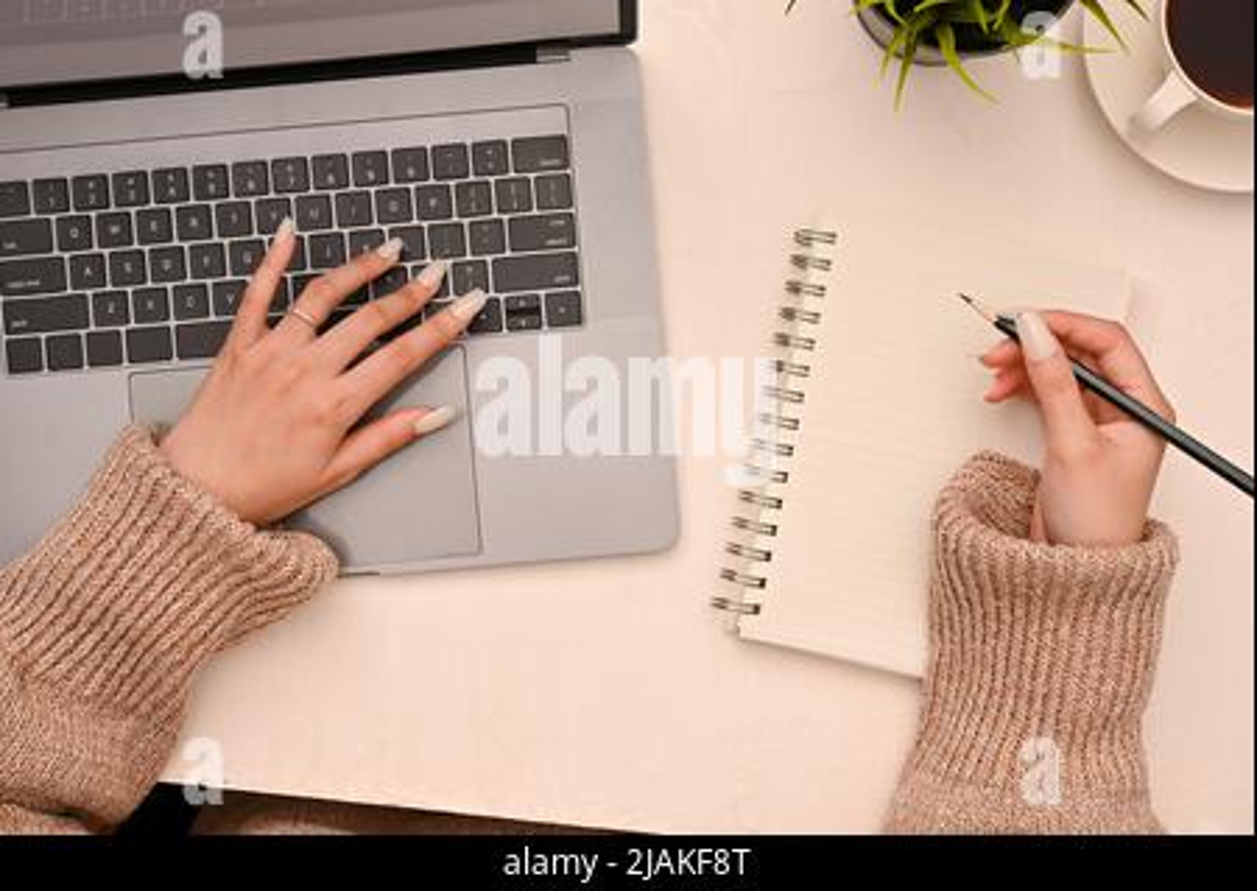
Find the distance between the notebook spiral binding and the camera.
1: 35 inches
2: 14 inches
3: 9 inches
4: 22 inches
1
What's the distance from my viewpoint to the keyboard key at (537, 272)?
1: 34 inches
2: 82 inches
3: 53 inches
4: 126 inches
1
How far from the sweater sleeve at (1032, 671) is the notebook spiral binding at (777, 420)?
1: 7 inches
2: 13 inches
1
Work out how far the sweater sleeve at (1032, 671) is from the camera's viewpoint.
1: 66 inches
2: 127 inches
3: 244 inches
4: 35 inches
4
Roughly how far is the keyboard key at (537, 272) from the laptop trackpad at (392, 490) in the actual scene?
1: 3 inches
2: 5 inches
2
Estimate the camera's range to the spiral notebook.
1: 17 inches
2: 35 inches
2
